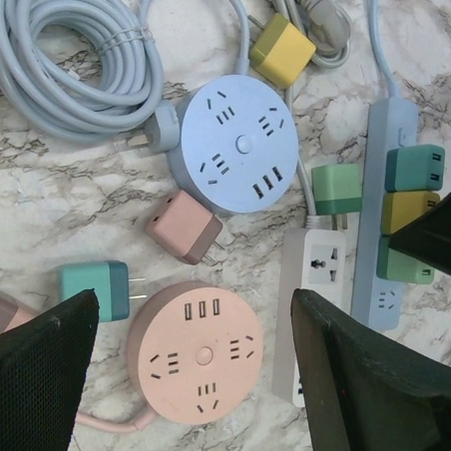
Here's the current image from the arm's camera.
(1) To nest the pink round power strip near (195,354) onto the green plug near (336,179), which horizontal direction must the pink round power strip near (195,354) move as the camera sees it: right or left?
Solution: Right
(2) Which side of the pink round power strip near (195,354) is the midpoint between the green plug and the pink round power strip near (195,354), left or right?
Solution: Right
(3) Turn the image a quarter turn anticlockwise: which of the pink round power strip near (195,354) or the green plug is then nearer the right-hand edge?
Solution: The pink round power strip
(4) Would it be wrong to say the gripper is to the right of the blue power strip near (392,120) in the wrist camera image?
Solution: Yes
